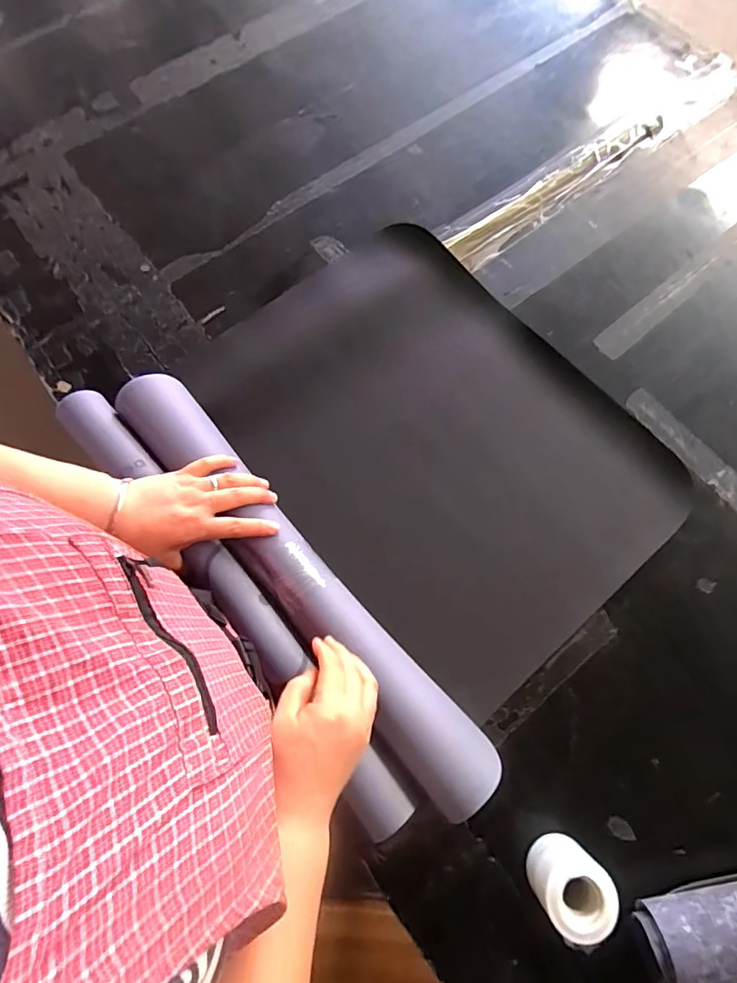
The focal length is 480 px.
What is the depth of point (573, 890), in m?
0.41
